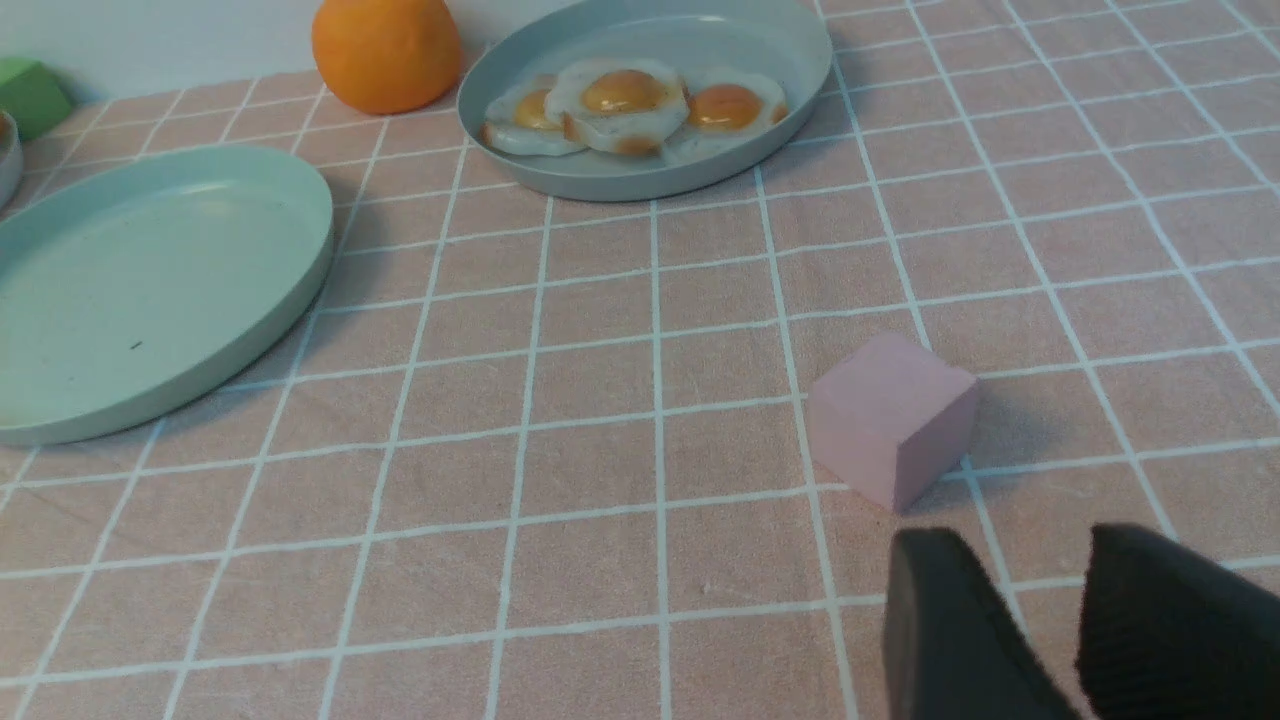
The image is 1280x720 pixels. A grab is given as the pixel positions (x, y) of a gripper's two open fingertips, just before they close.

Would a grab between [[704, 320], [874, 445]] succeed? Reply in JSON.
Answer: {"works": false, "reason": "finger_hits_object"}

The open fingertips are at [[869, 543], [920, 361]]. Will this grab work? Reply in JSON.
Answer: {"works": true}

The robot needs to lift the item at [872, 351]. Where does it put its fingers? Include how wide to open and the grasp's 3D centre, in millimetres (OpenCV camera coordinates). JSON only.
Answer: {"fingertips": [[758, 438], [1027, 436]], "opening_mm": 80, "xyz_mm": [71, 19, 280]}

